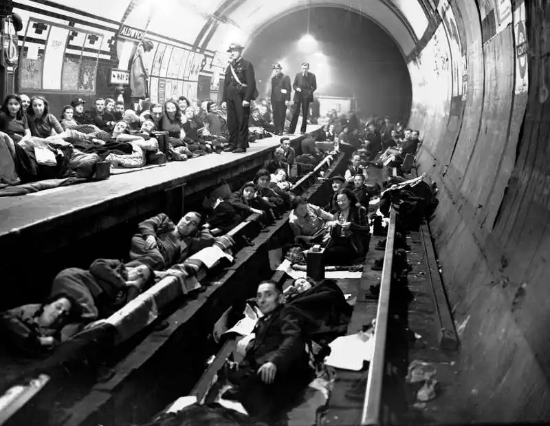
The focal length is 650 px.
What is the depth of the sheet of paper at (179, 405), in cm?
525.8
